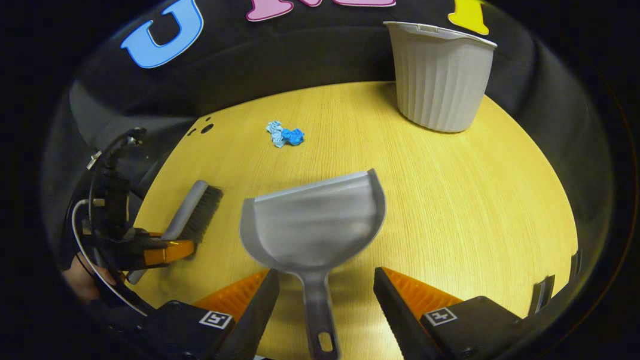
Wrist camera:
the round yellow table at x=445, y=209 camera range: 0.216 m
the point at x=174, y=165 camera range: 0.448 m
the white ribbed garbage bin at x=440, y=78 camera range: 0.219 m
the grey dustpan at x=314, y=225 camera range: 0.239 m
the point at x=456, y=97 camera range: 0.231 m
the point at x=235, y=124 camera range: 0.497 m
